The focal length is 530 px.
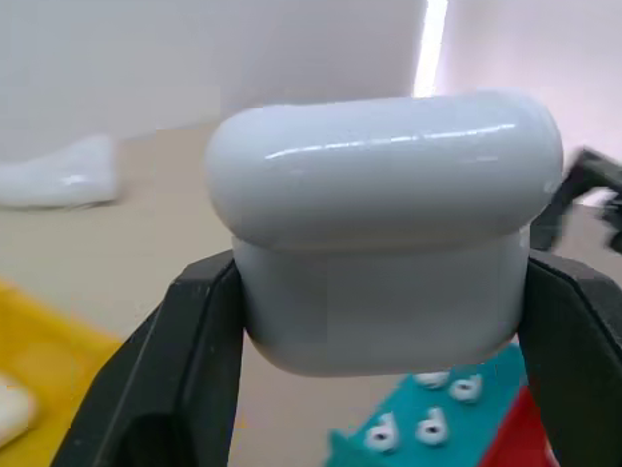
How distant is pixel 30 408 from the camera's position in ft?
0.921

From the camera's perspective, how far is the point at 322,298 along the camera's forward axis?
87mm

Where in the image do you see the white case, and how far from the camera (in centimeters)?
[385,226], 7.4 centimeters

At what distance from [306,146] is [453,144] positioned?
2.0cm

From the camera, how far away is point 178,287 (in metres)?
0.082

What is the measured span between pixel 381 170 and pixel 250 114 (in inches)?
0.87

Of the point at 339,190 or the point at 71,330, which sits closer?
the point at 339,190

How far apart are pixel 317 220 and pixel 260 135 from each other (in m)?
0.015

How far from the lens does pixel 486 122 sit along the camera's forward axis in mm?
73

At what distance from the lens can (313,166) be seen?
72 millimetres

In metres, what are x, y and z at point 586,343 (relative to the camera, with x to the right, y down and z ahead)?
(0.037, 0.015, 0.070)

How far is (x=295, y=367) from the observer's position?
94mm

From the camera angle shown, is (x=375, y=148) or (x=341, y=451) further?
(x=341, y=451)

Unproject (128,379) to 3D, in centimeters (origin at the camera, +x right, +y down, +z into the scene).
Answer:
(-2.2, 1.8, 6.5)

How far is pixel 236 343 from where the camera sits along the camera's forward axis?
0.298 ft

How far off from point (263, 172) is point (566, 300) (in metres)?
0.049

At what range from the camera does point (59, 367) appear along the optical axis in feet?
0.911
